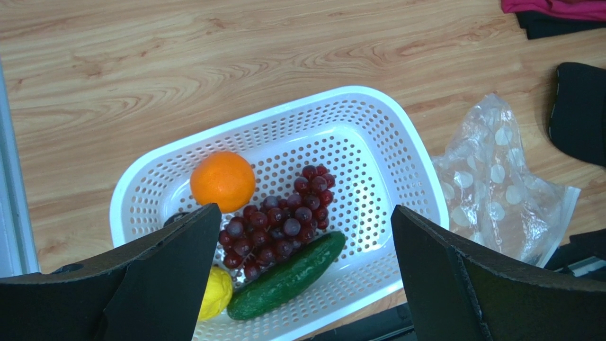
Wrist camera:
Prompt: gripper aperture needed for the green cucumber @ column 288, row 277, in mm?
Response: Width-wise, the green cucumber @ column 288, row 277 comes in at 45 mm.

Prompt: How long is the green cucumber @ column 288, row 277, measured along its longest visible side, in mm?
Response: The real-world length of the green cucumber @ column 288, row 277 comes to approximately 166 mm.

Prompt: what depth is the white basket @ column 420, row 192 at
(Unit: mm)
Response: The white basket @ column 420, row 192 has a depth from the camera of 387 mm.

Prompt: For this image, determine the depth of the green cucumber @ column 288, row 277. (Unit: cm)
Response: The green cucumber @ column 288, row 277 lies at roughly 37.0 cm from the camera.

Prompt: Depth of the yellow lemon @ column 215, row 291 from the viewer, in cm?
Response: The estimated depth of the yellow lemon @ column 215, row 291 from the camera is 34.4 cm.

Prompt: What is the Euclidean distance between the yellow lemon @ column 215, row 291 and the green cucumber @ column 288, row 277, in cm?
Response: From the yellow lemon @ column 215, row 291 to the green cucumber @ column 288, row 277 it is 8.5 cm.

